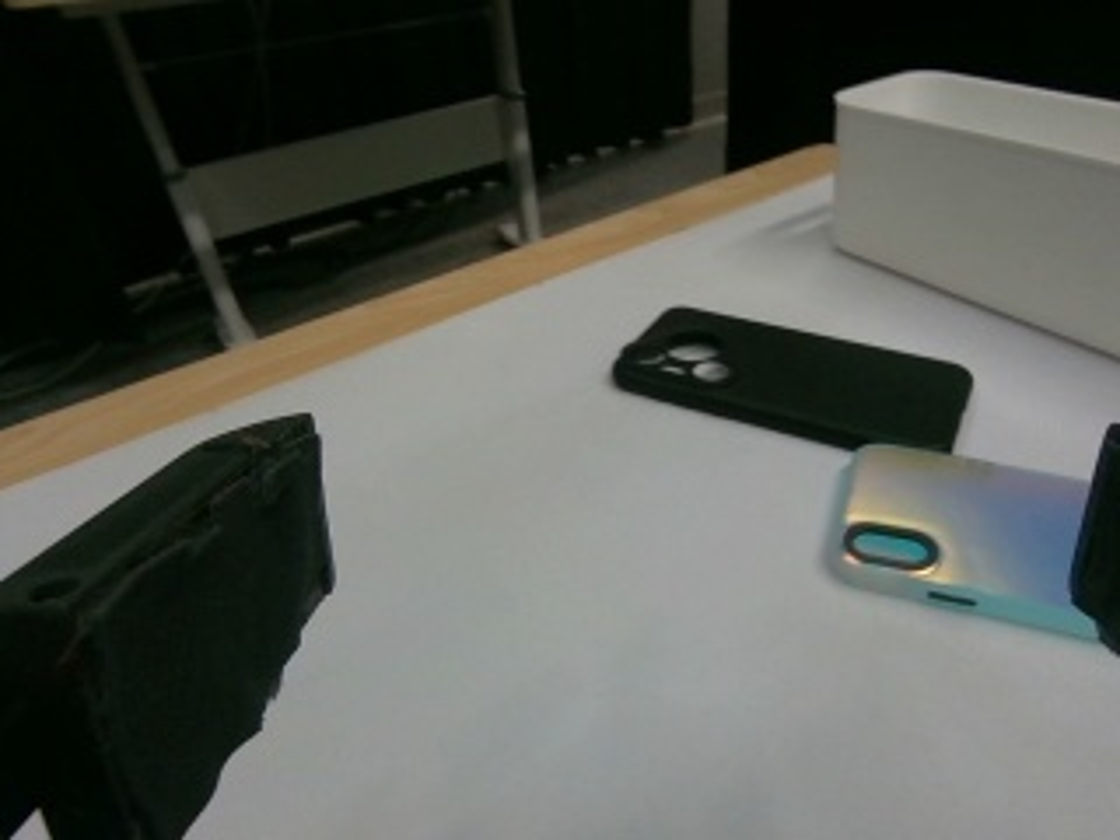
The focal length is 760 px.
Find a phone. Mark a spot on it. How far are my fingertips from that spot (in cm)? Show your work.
Where the fingertips would meet: at (694, 471), depth ≈ 11.4 cm
Phone: at (838, 393), depth ≈ 35.4 cm
Ahead = object depth - fingertip depth = 35.4 - 11.4 = 24.0 cm
Right of the fingertips ≈ 8.7 cm
Down from the fingertips ≈ -2.0 cm
Distance = √(ahead² + right² + down²) = √(24.0² + 8.7² + (-2.0)²) = 25.6 cm
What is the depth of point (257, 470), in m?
0.074
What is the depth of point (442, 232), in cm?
214.7
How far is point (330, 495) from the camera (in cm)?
32.8
